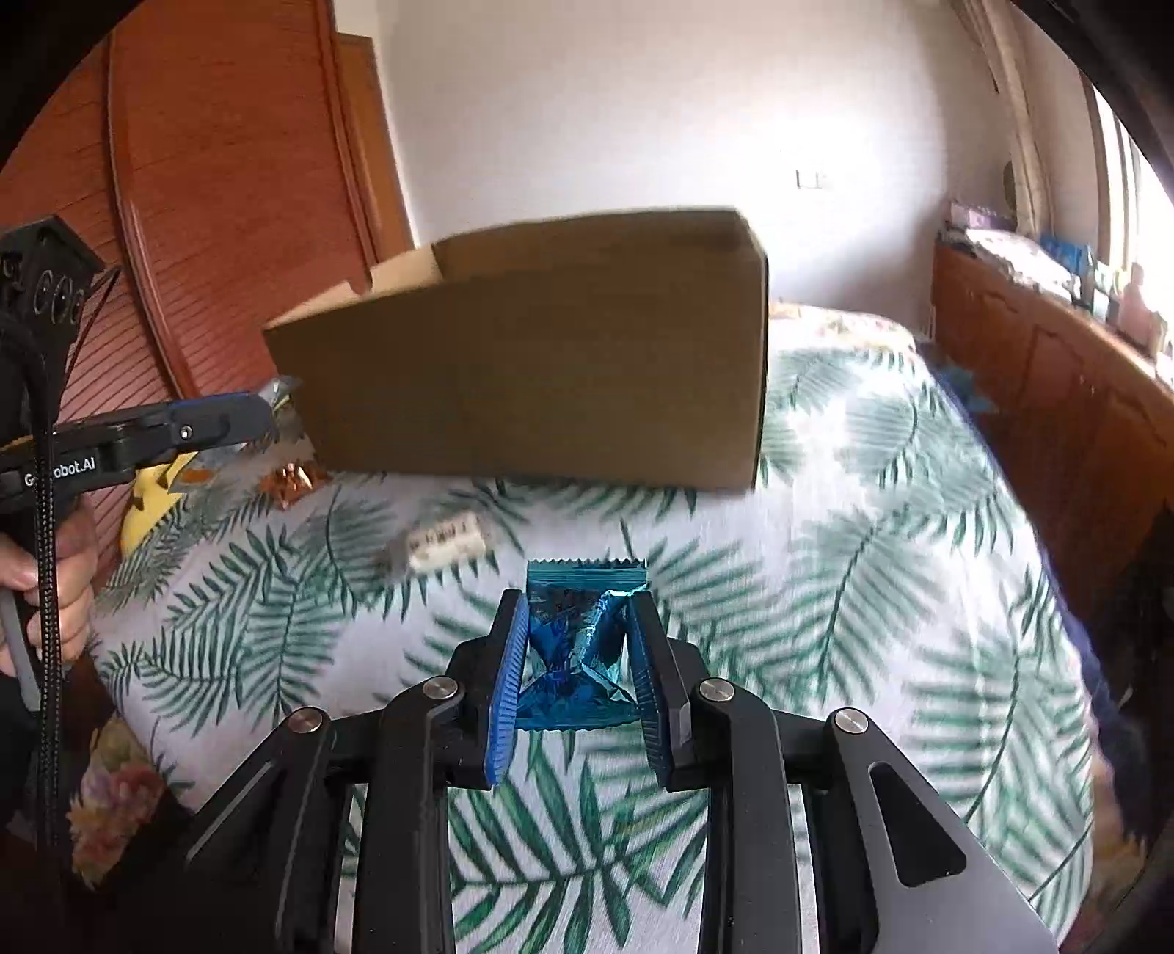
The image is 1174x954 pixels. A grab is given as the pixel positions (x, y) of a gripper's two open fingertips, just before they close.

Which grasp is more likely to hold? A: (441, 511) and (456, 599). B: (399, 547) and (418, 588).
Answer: B

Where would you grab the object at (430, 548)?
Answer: [[365, 566], [523, 539]]

